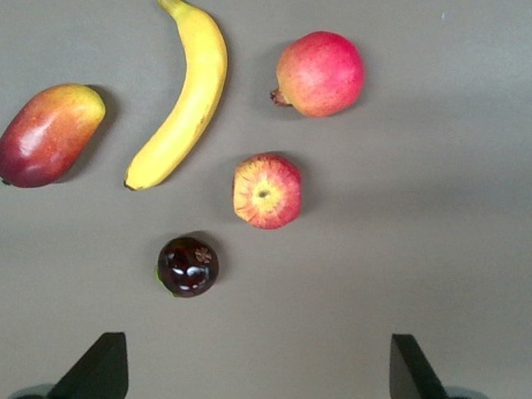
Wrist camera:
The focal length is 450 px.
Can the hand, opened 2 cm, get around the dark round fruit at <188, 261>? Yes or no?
No
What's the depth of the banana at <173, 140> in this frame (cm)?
~41.8 cm
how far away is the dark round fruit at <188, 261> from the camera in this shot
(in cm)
~42.9 cm
